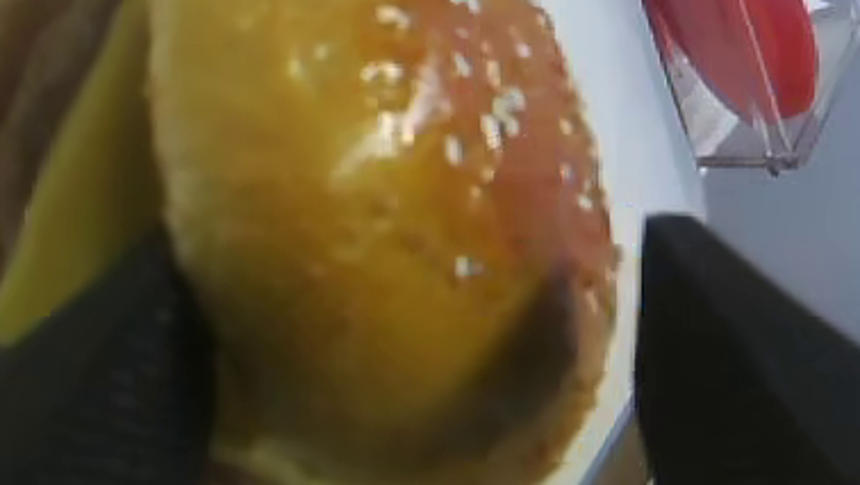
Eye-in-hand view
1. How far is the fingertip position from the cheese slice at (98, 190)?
4.0 centimeters
